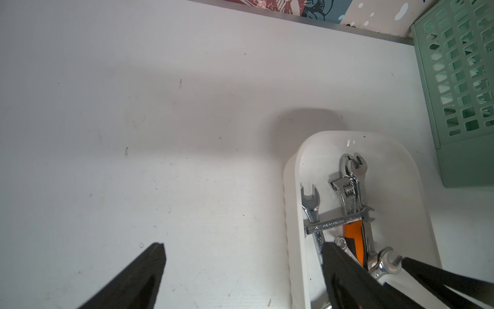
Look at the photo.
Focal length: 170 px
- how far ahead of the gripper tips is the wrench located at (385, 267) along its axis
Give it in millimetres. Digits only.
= 75
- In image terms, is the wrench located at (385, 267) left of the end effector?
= No
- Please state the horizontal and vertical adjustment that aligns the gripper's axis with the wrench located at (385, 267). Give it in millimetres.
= 185 right and 142 down
